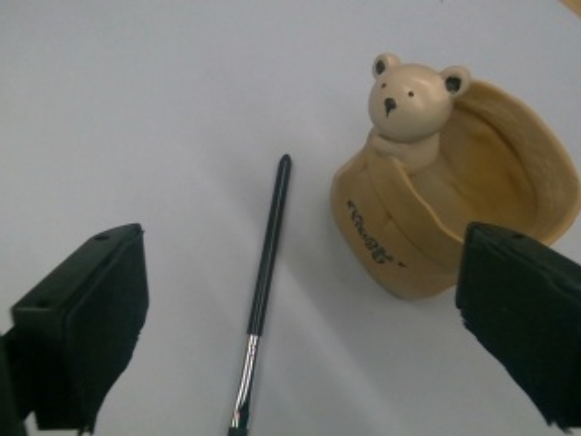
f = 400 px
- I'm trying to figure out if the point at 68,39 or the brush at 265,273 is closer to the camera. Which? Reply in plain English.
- The brush at 265,273.
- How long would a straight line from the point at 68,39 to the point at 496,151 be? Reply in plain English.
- Around 261 millimeters.
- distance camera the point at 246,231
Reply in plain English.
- About 211 millimeters.
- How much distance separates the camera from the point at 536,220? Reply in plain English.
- Approximately 162 millimeters.
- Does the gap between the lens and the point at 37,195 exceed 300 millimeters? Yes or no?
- no
